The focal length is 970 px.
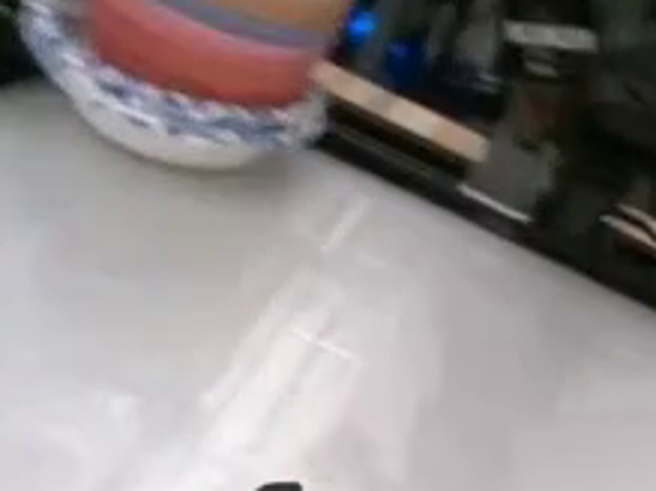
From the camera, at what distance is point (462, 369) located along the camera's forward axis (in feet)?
1.808

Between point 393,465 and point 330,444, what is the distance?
3.2 centimetres

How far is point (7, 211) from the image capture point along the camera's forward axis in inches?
21.37

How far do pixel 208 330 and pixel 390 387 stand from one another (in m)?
0.099

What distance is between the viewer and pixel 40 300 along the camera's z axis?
18.91 inches

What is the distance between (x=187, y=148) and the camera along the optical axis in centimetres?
61.8

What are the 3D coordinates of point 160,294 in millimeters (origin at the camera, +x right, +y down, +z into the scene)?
(-86, 27, 520)

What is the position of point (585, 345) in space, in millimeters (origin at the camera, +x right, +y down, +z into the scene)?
(172, 67, 629)

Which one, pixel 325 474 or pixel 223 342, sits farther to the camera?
pixel 223 342

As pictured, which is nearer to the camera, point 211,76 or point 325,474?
point 325,474

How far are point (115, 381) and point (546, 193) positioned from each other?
0.392 meters

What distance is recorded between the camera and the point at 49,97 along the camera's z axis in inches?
27.05

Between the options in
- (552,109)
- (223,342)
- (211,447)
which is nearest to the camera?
(211,447)

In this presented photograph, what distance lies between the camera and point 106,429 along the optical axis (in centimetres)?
41.4

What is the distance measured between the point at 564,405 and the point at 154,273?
0.244 meters

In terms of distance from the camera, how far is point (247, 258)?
583 mm

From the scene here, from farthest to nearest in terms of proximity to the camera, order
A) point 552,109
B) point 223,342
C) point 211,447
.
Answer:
point 552,109 > point 223,342 > point 211,447

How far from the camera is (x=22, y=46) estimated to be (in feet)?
2.174

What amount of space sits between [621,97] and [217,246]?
24.5 centimetres

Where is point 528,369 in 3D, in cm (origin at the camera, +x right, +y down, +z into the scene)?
(12.2, 7.5, 57.6)

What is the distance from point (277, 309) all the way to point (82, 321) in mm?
112

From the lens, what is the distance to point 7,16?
0.660m

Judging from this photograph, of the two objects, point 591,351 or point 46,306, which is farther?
point 591,351
